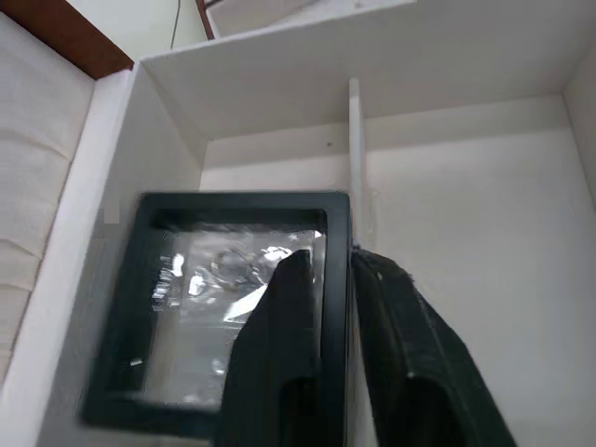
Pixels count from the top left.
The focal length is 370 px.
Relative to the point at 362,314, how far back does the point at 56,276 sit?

4.4 cm

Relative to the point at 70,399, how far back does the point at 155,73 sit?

4.6 cm

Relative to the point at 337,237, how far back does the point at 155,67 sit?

4.6 cm

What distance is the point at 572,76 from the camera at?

12.9 cm

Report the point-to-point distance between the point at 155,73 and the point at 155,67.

0.3 cm

